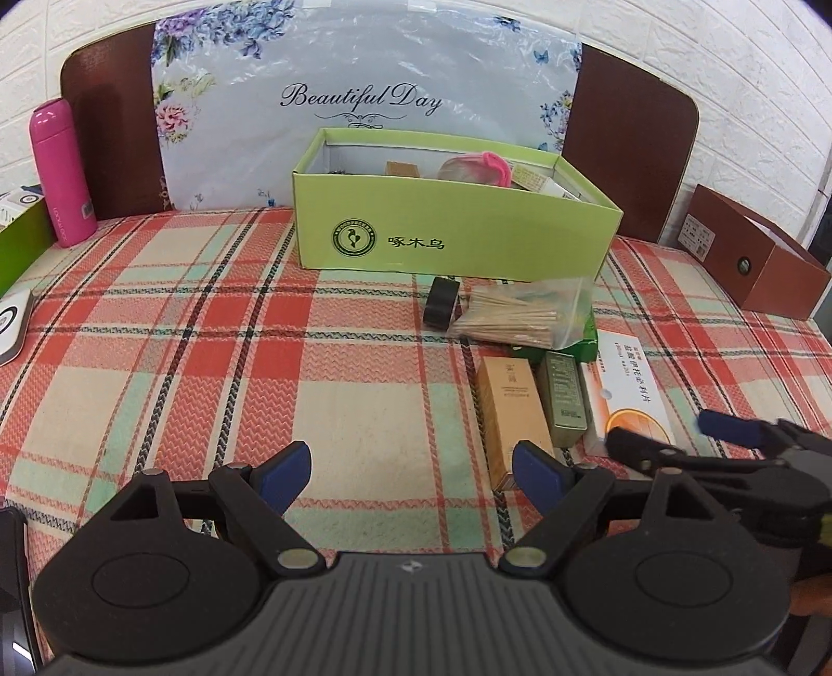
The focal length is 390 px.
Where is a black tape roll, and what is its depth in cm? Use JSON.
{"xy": [441, 308], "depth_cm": 26.3}
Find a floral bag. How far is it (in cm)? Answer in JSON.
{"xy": [364, 104], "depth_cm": 35.3}
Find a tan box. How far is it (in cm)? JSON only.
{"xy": [511, 411], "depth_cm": 20.8}
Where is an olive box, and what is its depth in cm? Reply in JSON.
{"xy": [564, 398], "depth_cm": 22.2}
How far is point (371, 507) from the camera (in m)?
0.185
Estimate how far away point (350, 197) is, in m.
0.274
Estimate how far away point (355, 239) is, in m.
0.302
